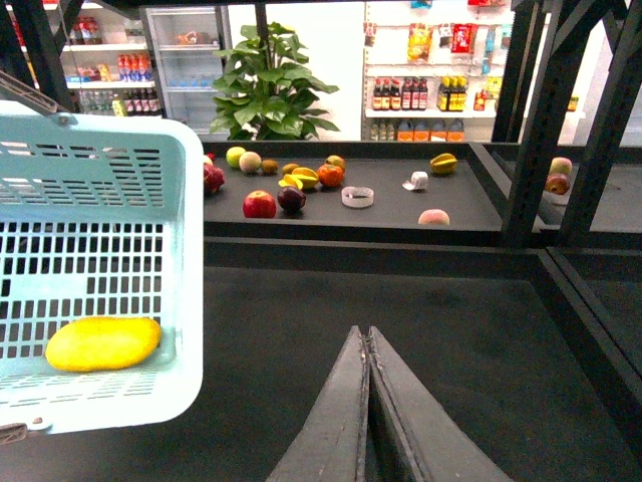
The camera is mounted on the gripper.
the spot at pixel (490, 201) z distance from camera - 117.1 cm
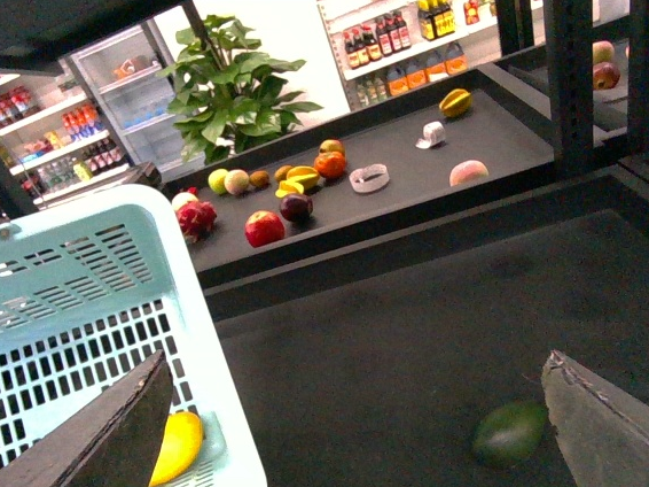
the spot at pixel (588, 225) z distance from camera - 75.7 cm
